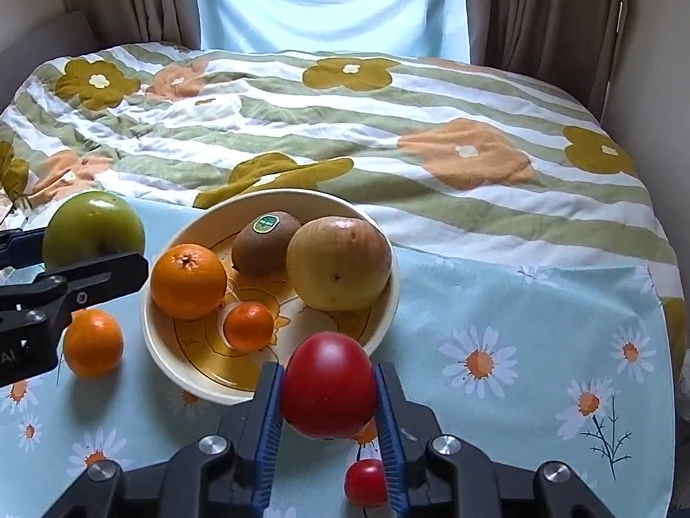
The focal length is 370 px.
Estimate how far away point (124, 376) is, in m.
0.265
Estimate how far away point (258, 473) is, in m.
0.068
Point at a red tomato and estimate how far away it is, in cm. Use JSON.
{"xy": [329, 394], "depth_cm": 9.9}
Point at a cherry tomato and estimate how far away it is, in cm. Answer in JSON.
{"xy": [366, 489], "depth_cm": 18.9}
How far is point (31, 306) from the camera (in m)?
0.099
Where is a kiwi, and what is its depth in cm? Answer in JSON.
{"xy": [258, 252], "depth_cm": 28.6}
